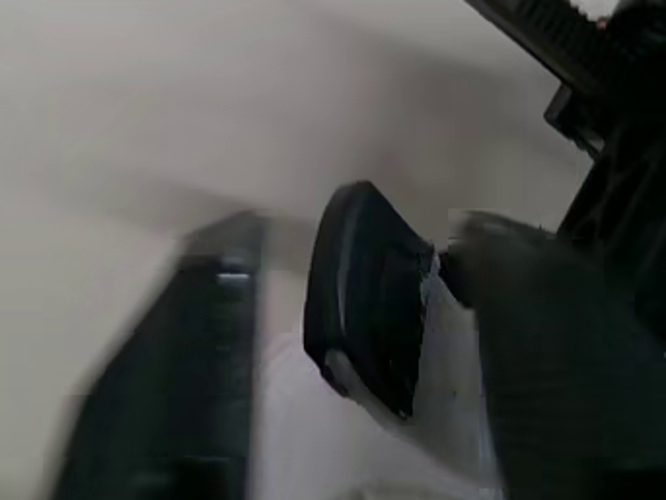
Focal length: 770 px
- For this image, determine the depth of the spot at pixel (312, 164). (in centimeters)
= 18.9
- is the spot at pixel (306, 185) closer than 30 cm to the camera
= yes
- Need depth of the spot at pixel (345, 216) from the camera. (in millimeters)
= 99
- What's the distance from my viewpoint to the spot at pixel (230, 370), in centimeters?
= 7.0
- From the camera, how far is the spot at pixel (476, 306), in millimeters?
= 89
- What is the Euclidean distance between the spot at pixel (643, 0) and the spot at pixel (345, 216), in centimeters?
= 9.4
